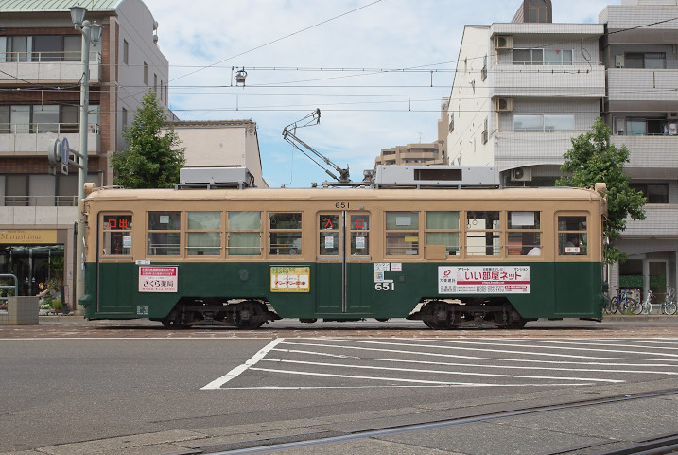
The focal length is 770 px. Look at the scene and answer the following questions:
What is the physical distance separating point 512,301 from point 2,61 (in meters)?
25.7

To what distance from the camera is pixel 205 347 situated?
12.8 m

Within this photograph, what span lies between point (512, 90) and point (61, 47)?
63.9ft

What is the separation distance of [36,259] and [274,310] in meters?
19.6

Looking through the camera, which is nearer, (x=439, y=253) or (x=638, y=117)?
(x=439, y=253)

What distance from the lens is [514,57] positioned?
114 ft

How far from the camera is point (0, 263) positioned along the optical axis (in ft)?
107

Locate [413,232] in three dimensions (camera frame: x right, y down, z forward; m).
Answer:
(1.58, 0.10, 16.40)

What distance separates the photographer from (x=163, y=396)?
323 inches

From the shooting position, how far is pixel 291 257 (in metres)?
16.3

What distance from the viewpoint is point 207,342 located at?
1351cm

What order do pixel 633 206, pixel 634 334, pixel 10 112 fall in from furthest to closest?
pixel 10 112, pixel 633 206, pixel 634 334

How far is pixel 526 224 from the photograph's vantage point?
16.4m

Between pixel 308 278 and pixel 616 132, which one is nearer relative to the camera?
pixel 308 278

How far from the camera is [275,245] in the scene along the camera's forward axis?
1643 cm

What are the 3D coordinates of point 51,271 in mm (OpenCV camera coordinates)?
(-11925, 1844, 32191)

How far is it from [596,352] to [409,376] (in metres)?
4.05

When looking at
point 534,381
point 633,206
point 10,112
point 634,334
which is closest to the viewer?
point 534,381

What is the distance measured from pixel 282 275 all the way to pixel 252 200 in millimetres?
1719

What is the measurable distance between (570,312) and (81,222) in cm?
1225

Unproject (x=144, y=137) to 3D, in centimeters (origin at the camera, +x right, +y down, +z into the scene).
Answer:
(-707, -326, 2817)

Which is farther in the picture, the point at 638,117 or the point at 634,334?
the point at 638,117

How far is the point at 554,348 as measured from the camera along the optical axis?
12767mm
